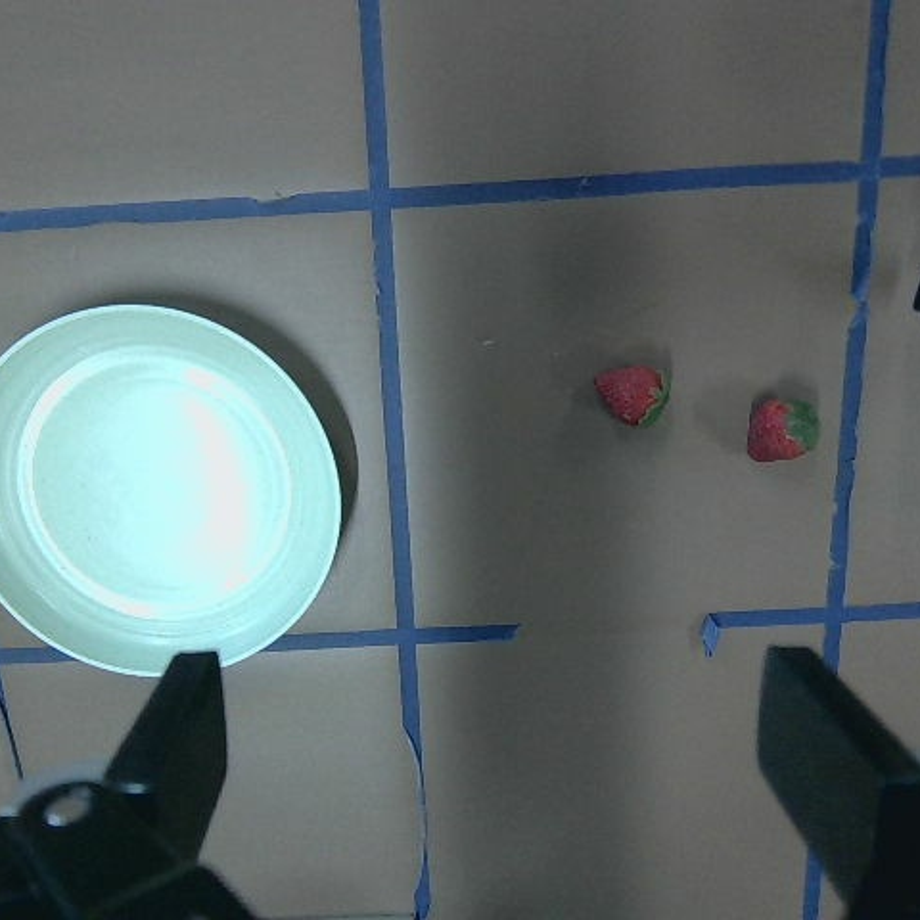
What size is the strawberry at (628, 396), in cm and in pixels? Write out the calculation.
Physical size ≈ 3.2 cm
Edges: (600, 396), (667, 396)
Apparent size = 667 - 600 = 67 px
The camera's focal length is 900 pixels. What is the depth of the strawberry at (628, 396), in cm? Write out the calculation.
Distance = focal length * physical size / apparent size = 900 * 3.2 / 67 = 43.0 cm
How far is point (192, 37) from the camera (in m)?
0.419
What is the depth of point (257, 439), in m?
0.465
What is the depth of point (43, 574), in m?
0.479
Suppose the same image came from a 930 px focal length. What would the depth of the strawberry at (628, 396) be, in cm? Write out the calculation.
Distance = focal length * physical size / apparent size = 930 * 3.2 / 67 = 44.4 cm
